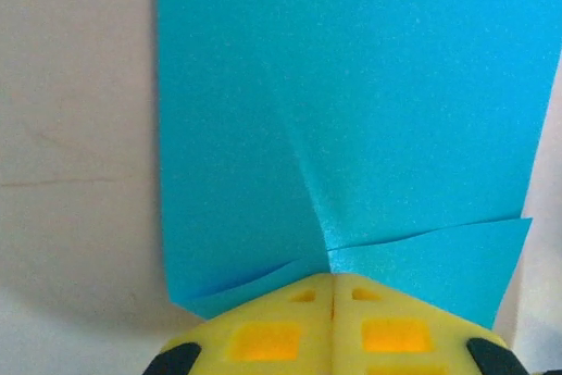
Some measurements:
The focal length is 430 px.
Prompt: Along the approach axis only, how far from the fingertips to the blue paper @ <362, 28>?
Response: 1.1 centimetres

